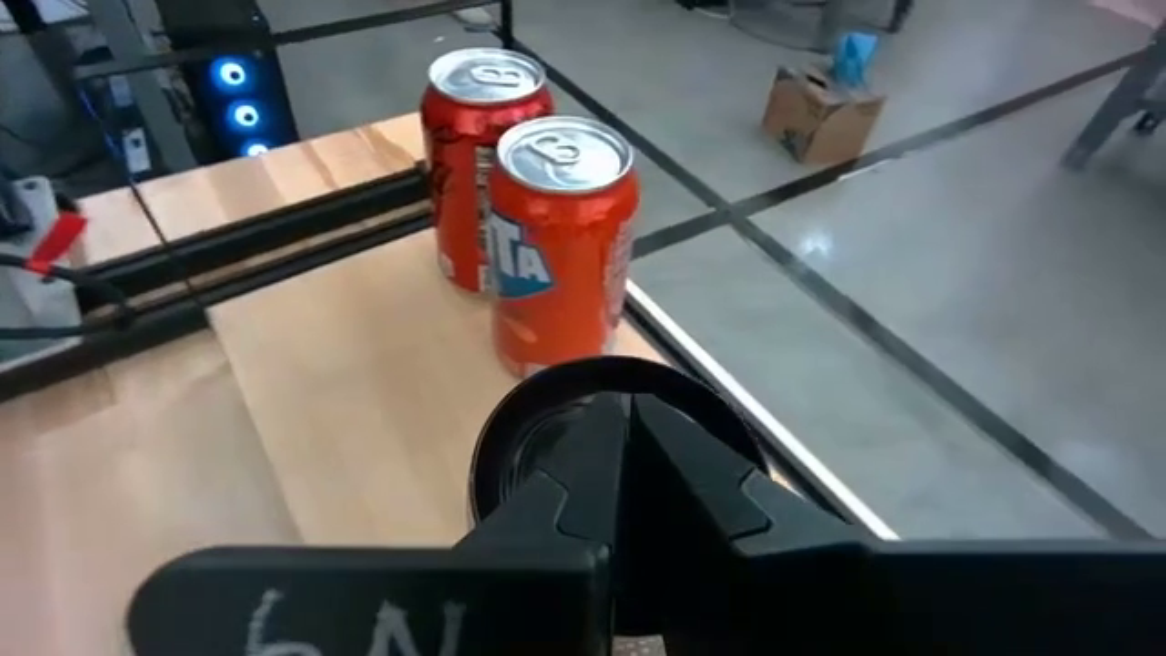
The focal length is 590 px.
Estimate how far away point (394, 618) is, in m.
0.036
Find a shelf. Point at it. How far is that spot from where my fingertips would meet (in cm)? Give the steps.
Where the fingertips would meet: at (636, 423), depth ≈ 10.9 cm
Shelf: at (365, 420), depth ≈ 28.9 cm
Forward = object depth - fingertip depth = 28.9 - 10.9 = 18.0 cm
Right of the fingertips ≈ -11.5 cm
Down from the fingertips ≈ 2.9 cm
Distance = √(forward² + right² + down²) = √(18.0² + (-11.5)² + 2.9²) = 21.6 cm
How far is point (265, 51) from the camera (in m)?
1.544
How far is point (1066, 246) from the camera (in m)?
1.880
